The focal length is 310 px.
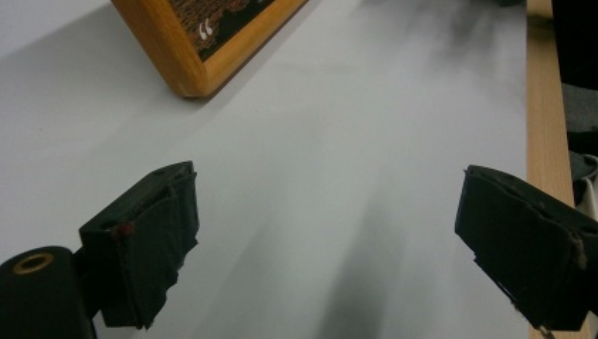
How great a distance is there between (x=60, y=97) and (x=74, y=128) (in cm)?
2.6

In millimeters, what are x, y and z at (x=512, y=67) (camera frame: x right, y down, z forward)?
(164, -78, 234)

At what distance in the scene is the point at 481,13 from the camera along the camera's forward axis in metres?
0.281

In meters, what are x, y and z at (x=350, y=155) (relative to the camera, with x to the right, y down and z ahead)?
(0.027, -0.008, 0.163)

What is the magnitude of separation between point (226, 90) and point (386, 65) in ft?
0.367

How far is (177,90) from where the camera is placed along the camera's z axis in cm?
16.1

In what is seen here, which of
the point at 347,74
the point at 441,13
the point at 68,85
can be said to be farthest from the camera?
the point at 441,13

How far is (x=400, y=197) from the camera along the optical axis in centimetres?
15.1

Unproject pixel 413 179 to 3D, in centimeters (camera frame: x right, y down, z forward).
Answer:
(5.9, 0.5, 15.9)

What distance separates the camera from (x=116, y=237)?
60mm

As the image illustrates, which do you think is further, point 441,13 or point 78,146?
point 441,13

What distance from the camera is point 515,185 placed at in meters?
0.078

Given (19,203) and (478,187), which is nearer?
(478,187)

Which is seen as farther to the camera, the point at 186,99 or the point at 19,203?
the point at 186,99

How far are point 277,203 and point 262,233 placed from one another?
0.016 metres

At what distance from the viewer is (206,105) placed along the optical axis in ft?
0.562

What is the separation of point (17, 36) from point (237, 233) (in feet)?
0.618

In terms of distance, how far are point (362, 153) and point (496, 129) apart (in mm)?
94

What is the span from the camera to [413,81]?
0.208 metres

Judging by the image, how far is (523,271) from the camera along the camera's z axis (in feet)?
0.228

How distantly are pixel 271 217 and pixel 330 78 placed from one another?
4.17 inches

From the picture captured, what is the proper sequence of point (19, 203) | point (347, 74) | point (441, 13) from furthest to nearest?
point (441, 13) > point (347, 74) > point (19, 203)

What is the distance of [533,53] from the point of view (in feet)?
0.886
